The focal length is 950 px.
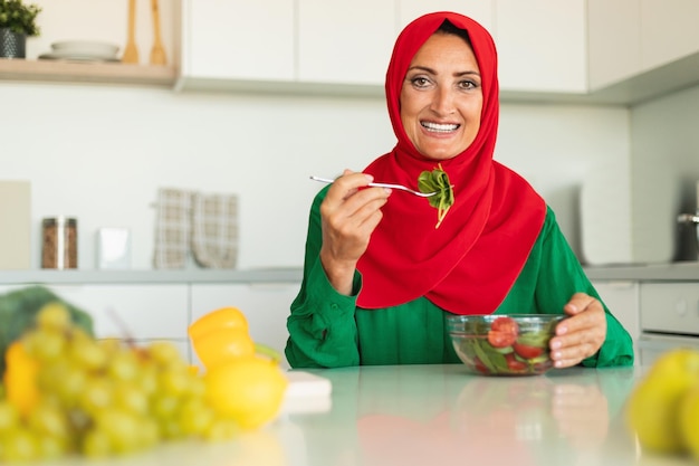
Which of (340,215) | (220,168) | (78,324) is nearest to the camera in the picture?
(78,324)

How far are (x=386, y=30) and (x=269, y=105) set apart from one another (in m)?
0.59

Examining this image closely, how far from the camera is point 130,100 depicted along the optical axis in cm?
382

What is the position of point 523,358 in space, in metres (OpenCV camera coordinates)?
(0.25, 0.18, 1.35)

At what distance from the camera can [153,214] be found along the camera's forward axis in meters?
3.80

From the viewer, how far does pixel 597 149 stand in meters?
4.27

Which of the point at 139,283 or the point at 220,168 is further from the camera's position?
the point at 220,168

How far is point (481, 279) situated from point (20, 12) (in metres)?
2.43

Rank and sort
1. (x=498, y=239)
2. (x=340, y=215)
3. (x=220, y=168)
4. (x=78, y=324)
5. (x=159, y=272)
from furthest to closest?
(x=220, y=168) > (x=159, y=272) > (x=498, y=239) > (x=340, y=215) > (x=78, y=324)

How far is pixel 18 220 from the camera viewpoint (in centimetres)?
356

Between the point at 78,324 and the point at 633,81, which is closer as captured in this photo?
the point at 78,324

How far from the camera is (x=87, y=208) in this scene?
3756 millimetres

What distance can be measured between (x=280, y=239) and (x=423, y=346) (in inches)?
77.2

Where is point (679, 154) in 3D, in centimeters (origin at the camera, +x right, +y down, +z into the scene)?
(135, -32, 390)

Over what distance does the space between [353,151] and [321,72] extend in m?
0.45

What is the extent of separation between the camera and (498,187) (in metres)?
2.13

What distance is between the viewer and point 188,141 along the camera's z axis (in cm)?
385

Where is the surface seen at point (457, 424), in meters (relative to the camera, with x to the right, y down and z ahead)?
(0.10, 0.18, 0.91)

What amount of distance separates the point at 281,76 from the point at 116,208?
85 cm

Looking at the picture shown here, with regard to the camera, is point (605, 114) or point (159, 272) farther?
point (605, 114)

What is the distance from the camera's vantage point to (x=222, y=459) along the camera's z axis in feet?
2.26

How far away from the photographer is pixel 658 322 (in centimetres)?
324

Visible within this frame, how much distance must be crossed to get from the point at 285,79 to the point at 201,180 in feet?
1.85
